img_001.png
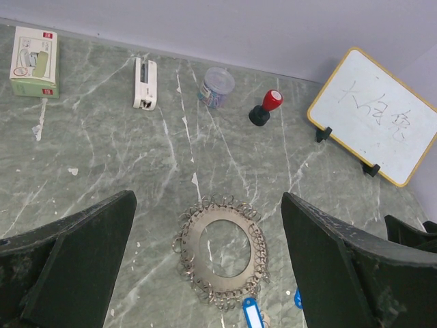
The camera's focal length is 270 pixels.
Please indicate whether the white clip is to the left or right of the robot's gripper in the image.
Left

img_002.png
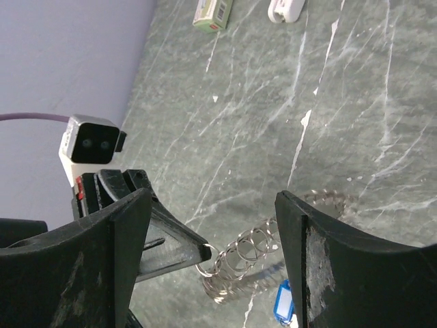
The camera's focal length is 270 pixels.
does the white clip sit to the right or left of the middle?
Right

